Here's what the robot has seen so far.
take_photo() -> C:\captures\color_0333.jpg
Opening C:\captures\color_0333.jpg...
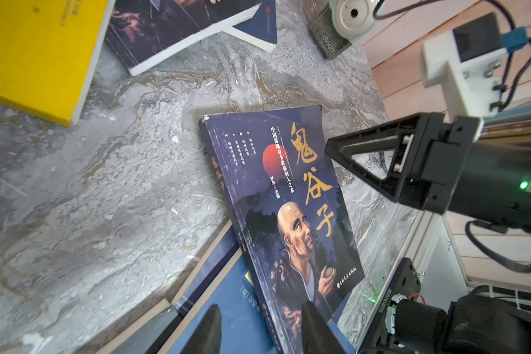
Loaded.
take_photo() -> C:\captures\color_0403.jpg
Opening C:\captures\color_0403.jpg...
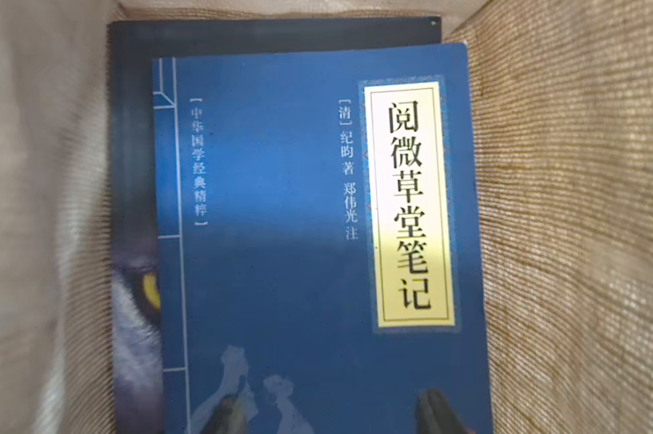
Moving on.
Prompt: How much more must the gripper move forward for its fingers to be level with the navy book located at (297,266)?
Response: approx. 8.1 centimeters

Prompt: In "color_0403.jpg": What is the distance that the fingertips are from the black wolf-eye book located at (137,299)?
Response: approx. 11.9 centimeters

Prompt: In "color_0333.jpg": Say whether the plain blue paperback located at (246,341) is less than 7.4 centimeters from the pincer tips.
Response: nope

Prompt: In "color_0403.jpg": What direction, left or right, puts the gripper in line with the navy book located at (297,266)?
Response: left

